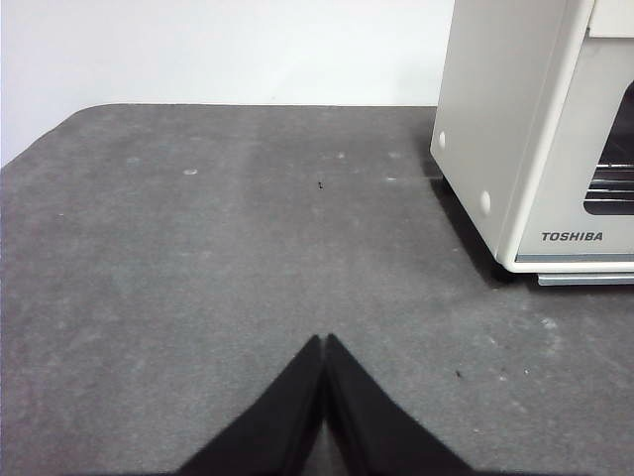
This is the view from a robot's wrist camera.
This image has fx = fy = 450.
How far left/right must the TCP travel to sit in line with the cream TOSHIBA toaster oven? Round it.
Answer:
Best guess: 5 inches to the right.
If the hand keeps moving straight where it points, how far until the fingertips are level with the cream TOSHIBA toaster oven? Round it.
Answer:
Roughly 6 inches.
